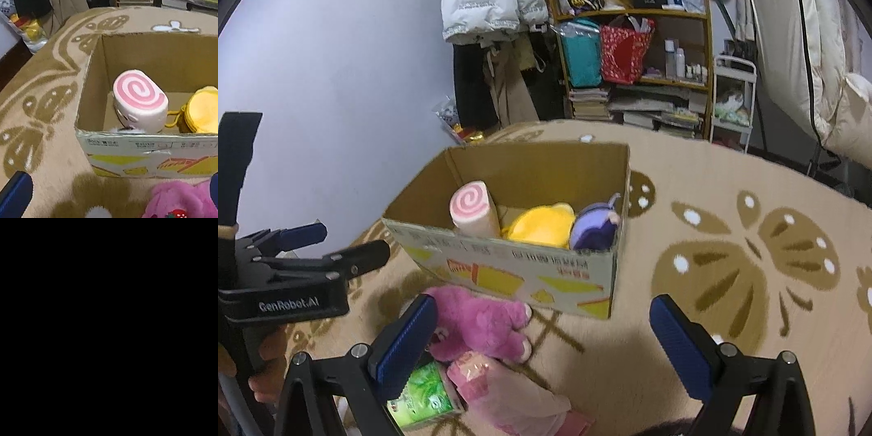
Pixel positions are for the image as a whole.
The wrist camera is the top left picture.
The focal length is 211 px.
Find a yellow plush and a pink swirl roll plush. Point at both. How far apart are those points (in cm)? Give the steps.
Yellow plush: at (213, 116), depth ≈ 24.5 cm
Pink swirl roll plush: at (140, 102), depth ≈ 24.6 cm
Gap across the image ≈ 9.4 cm
Depth gap = 24.6 - 24.5 = 0.1 cm
Distance = √(gap across the image² + depth gap²) = √(9.4² + 0.1²) = 9.4 cm
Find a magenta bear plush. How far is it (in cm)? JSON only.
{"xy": [176, 213], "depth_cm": 15.5}
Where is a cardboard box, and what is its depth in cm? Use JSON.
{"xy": [192, 159], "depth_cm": 19.5}
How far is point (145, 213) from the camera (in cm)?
18.2
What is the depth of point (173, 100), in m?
0.315
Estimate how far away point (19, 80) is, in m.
0.407
